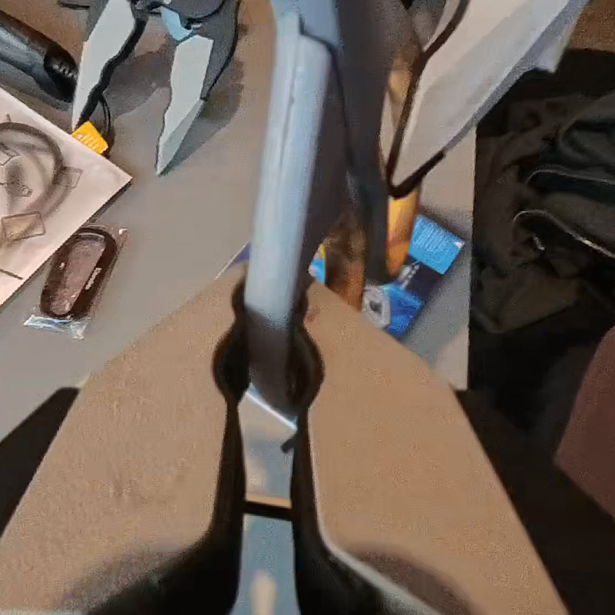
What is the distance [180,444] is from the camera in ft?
0.28

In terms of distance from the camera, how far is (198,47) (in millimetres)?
436

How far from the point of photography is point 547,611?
0.07m

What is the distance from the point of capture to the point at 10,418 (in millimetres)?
376

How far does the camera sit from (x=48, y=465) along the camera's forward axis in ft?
0.26

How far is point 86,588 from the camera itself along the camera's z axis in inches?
2.54

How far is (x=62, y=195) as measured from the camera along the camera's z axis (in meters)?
0.44
